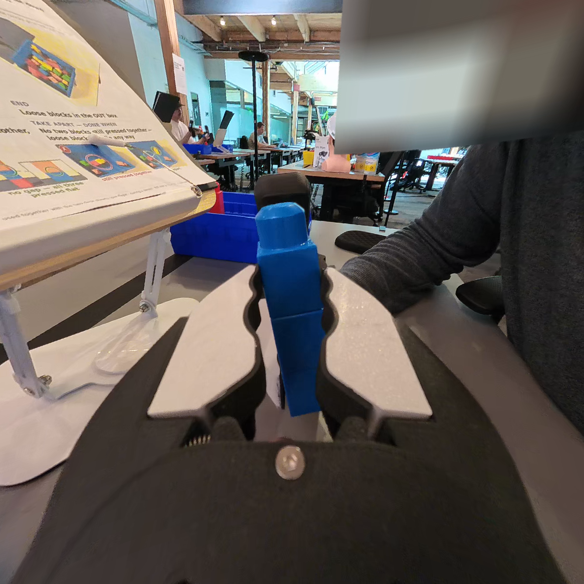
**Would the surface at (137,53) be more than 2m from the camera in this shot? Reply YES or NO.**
YES

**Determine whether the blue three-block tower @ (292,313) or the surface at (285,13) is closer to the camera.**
The blue three-block tower @ (292,313)

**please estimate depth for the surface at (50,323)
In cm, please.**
Roughly 33.4cm

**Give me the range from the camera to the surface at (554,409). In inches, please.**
Roughly 10.3in

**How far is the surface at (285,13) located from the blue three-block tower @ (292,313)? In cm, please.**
Roughly 491.5cm

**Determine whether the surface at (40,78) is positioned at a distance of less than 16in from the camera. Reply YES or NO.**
YES

